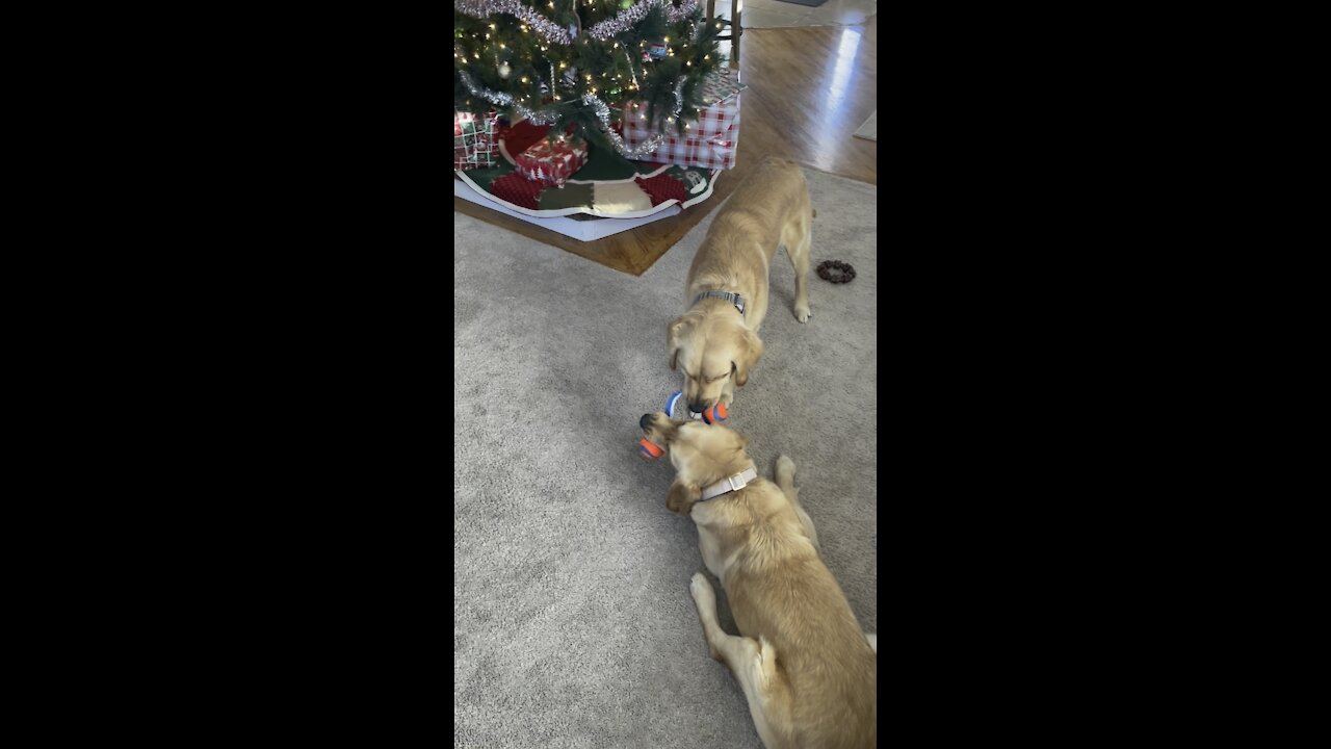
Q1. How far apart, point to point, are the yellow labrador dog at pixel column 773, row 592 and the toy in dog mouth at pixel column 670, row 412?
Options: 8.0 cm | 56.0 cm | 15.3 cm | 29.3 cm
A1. 56.0 cm

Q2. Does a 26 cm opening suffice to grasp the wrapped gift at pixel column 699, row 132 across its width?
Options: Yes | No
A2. No

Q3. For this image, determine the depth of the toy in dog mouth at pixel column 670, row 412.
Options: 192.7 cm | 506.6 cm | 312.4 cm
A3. 192.7 cm

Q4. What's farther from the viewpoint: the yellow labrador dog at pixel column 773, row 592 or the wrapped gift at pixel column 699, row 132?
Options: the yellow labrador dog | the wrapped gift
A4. the wrapped gift

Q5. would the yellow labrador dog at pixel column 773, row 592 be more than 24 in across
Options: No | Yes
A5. No

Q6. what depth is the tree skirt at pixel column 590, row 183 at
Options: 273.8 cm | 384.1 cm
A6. 273.8 cm

